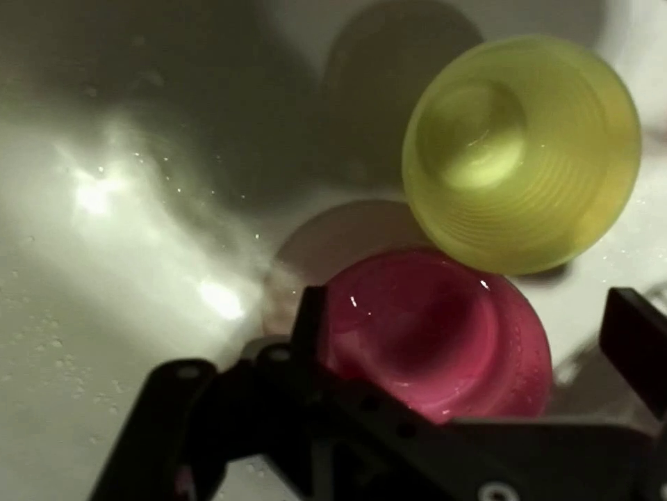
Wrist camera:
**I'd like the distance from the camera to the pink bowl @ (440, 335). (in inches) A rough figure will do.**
Roughly 10 in from the viewpoint.

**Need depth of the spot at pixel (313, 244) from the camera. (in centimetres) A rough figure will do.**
The depth is 26 cm.

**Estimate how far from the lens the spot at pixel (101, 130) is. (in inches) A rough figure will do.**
10 in.

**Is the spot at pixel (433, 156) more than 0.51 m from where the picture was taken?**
No.

